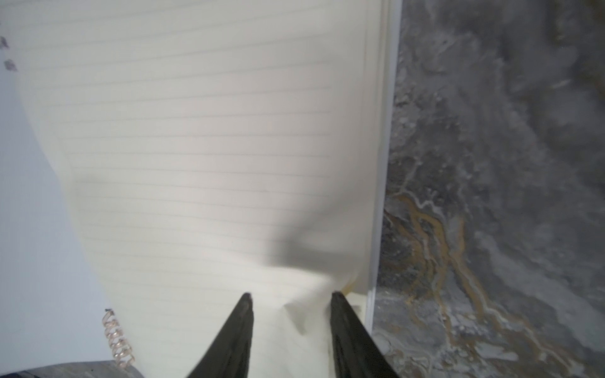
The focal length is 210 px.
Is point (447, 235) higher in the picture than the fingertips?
Yes.

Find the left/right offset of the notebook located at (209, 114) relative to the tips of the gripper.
Seen from the wrist camera, the notebook located at (209, 114) is offset from the fingertips by 0.037 metres to the left.

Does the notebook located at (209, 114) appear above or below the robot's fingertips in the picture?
In the picture, the notebook located at (209, 114) is above the robot's fingertips.

